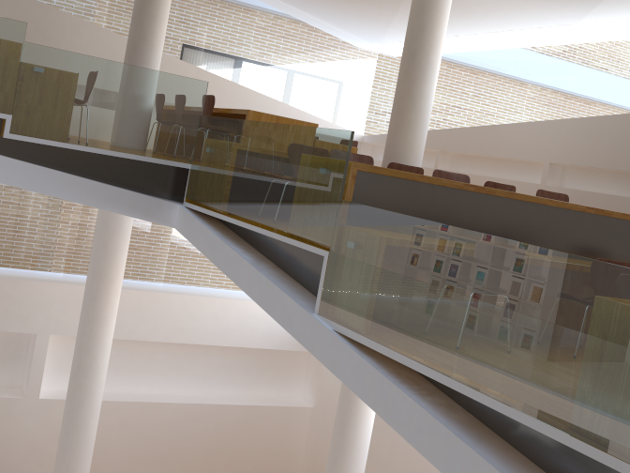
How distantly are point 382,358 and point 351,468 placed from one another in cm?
451

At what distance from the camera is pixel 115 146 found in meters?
7.26

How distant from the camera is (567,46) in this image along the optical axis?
9.56 metres

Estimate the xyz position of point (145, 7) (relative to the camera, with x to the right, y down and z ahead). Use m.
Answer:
(-2.00, -2.71, 9.75)

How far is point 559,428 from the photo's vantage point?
3.69 metres

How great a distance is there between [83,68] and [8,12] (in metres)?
4.54

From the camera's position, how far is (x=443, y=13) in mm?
8774

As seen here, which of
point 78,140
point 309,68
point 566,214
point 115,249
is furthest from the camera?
point 309,68

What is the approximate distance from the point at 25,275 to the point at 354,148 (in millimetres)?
5645

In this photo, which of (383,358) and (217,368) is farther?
(217,368)

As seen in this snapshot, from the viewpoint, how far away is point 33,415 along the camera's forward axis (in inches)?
464

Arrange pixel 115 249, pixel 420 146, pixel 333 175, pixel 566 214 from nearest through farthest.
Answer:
pixel 333 175, pixel 566 214, pixel 420 146, pixel 115 249

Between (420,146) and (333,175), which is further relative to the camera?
(420,146)

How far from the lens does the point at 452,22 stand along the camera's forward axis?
423 inches

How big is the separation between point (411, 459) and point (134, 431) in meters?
4.15

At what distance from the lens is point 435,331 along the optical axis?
4460mm

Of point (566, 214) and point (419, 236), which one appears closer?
point (419, 236)

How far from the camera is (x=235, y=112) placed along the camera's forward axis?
8.26m

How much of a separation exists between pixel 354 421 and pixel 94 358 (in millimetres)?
3296

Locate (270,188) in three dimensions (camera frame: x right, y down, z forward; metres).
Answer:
(-0.33, -0.36, 6.23)

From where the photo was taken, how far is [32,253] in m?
11.7

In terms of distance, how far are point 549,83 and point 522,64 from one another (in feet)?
2.00

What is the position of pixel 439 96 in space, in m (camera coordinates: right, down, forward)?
(1.78, -2.01, 11.79)
